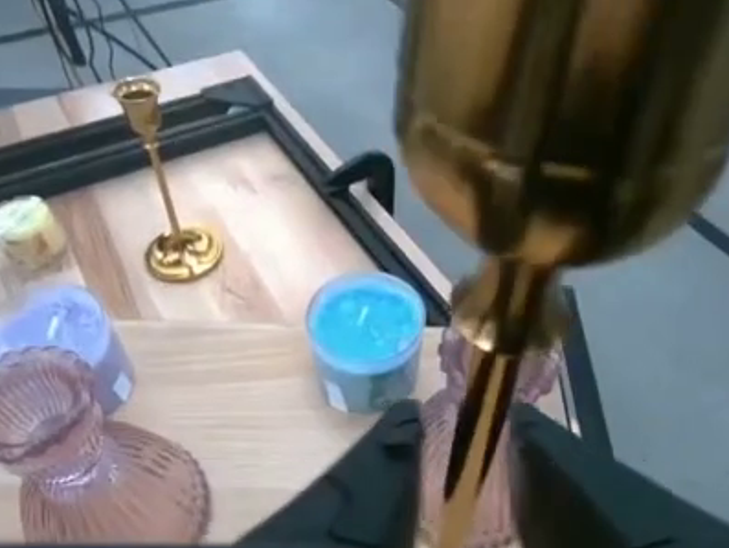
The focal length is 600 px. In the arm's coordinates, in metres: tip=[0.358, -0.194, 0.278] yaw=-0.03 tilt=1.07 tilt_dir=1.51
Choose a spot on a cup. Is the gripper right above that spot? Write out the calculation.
Cup: pixel (573, 102)
Spot straight below the gripper: (467, 426)
Gap right in the image ~ 0.003 m
Gap up in the image ~ -0.001 m
Image right, in the arm's axes = (cos(yaw), sin(yaw)) = (cos(-0.03), sin(-0.03)) = (1.000, -0.030)
Image up, in the arm's axes = (-sin(yaw), cos(yaw)) = (0.030, 1.000)
Move = gap right * image right + gap up * image up = 0.003 * (1.000, -0.030) + (-0.001) * (0.030, 1.000) = (0.003, -0.001) m
Target = tip + move = (0.358, -0.194) + (0.003, -0.001) = (0.361, -0.195) m
Length of the move = sqrt(0.003**2 + (-0.001)**2) = 0.003 m
Lined up (within 0.02 m)? 0.003 < 0.02, so yes
